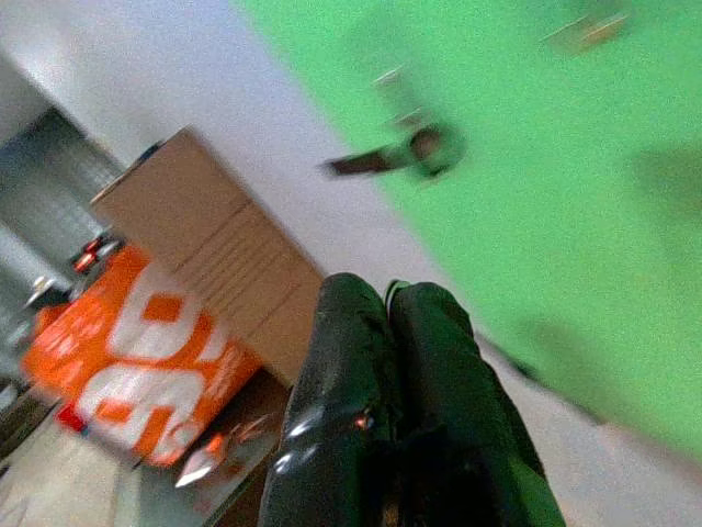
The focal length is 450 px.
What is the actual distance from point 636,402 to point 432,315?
27.0cm

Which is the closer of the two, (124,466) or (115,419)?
(115,419)

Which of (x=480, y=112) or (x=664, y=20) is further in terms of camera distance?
(x=480, y=112)

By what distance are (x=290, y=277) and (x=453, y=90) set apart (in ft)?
1.728

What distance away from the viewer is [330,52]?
23.3 centimetres

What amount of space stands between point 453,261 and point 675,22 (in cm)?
21.9

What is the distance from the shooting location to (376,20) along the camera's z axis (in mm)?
189

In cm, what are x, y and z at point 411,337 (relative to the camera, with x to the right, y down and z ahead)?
(1.1, 1.3, 7.5)

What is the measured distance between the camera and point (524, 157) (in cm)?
18.7

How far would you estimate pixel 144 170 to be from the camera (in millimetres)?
613

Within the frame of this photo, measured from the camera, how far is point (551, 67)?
0.476ft

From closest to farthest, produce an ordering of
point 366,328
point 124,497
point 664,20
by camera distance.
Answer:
point 366,328 < point 664,20 < point 124,497

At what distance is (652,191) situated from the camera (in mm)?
153

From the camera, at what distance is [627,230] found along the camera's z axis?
0.173 metres

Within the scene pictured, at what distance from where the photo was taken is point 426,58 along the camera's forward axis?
186 mm

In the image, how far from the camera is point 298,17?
0.228 meters

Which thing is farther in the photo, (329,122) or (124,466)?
(124,466)

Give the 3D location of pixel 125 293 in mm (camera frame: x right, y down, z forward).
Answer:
(-364, 55, 722)

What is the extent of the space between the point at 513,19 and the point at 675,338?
0.162 meters

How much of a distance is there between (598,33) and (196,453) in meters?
0.824

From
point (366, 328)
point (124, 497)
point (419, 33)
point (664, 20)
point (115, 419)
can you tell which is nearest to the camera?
point (366, 328)

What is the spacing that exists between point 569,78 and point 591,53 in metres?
0.012

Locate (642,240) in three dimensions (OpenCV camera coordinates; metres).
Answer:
(0.115, -0.007, 0.172)
